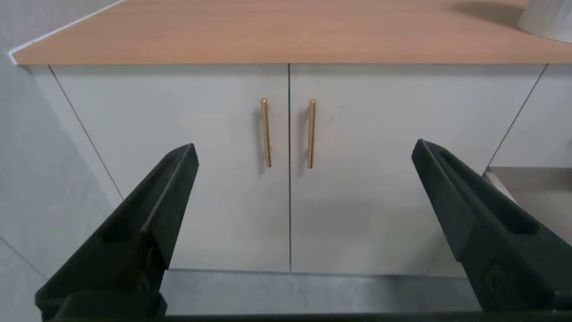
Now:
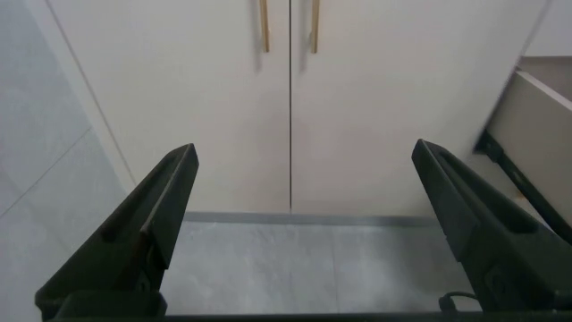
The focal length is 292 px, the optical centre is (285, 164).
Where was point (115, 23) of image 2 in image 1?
[138, 142]
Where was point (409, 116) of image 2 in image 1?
[394, 205]
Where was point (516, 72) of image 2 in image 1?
[486, 171]
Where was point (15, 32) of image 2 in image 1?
[56, 157]
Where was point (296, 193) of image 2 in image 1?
[295, 257]
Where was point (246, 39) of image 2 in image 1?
[251, 154]
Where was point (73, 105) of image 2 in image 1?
[99, 197]
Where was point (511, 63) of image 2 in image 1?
[480, 170]
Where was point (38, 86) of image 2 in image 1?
[73, 194]
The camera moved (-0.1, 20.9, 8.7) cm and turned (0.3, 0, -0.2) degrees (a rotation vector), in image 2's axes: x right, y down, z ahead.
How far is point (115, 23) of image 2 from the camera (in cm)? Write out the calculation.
Match in image 1: (138, 142)
Lens distortion: small
Corrected for the turn = (138, 142) rotated by (-0.3, 0, 0.2) degrees = (138, 143)
Disparity in y = 143 - 23 = 120 px
Pixels from centre = 143 - 164 = -21 px
Depth = (focal length × move down - pixels from centre × move ahead) / disparity = (292 × 20.9 - (-21) × 8.7) / 120 = (6102.8 - (-182.7)) / 120 = 6285.5 / 120 = 52.4 cm
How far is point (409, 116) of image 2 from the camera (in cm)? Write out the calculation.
Match in image 1: (394, 205)
Lens distortion: small
Corrected for the turn = (394, 205) rotated by (-0.3, 0, 0.2) degrees = (394, 207)
Disparity in y = 207 - 116 = 91 px
Pixels from centre = 207 - 164 = 43 px
Depth = (focal length × move down - pixels from centre × move ahead) / disparity = (292 × 20.9 - 43 × 8.7) / 91 = (6102.8 - 374.1) / 91 = 5728.7 / 91 = 63.0 cm
